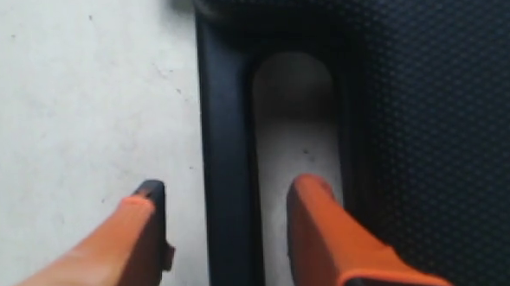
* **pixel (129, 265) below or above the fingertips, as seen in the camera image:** below
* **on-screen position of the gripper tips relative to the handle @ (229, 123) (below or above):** below
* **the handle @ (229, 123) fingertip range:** 1.2 inches
